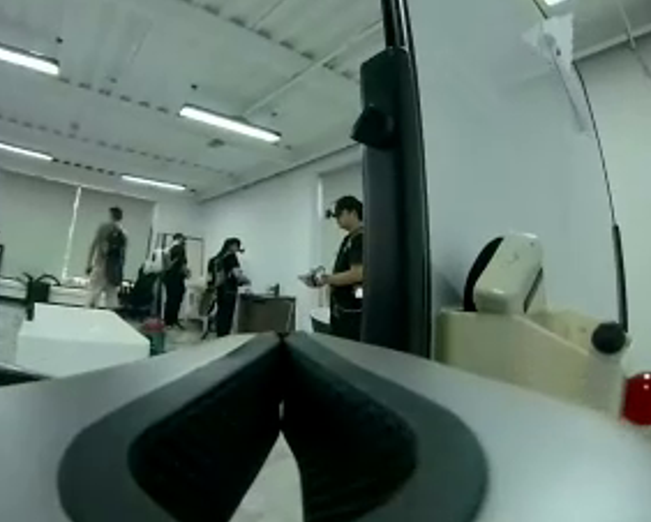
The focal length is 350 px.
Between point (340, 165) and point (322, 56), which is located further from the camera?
point (340, 165)

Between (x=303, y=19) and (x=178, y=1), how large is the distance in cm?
90.8

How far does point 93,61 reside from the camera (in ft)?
7.77

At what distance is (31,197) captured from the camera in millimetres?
4340

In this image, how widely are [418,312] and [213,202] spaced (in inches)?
237.57

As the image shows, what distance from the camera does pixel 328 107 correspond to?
134.77 inches

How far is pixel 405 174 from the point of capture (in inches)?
7.37

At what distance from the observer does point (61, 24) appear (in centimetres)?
183.4

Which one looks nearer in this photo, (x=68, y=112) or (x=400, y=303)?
(x=400, y=303)

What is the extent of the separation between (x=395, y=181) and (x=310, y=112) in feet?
12.16

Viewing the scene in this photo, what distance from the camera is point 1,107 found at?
295.9cm

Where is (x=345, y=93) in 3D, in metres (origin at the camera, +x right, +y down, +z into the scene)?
(0.199, -1.489, 2.882)

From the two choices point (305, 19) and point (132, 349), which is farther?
point (305, 19)

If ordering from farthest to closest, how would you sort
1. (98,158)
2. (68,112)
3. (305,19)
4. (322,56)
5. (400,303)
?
(98,158), (68,112), (322,56), (305,19), (400,303)

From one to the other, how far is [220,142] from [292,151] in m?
1.16

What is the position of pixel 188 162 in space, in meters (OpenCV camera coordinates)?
(-2.089, -1.432, 4.870)

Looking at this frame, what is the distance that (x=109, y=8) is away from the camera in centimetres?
176.7

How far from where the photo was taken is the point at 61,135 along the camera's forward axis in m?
3.90

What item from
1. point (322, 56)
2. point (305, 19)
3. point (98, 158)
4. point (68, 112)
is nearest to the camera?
point (305, 19)

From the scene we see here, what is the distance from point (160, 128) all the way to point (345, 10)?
2906 millimetres

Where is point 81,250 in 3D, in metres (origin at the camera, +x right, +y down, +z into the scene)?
(-3.977, 0.006, 5.023)

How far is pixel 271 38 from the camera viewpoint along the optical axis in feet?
7.49

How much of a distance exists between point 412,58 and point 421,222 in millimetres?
111
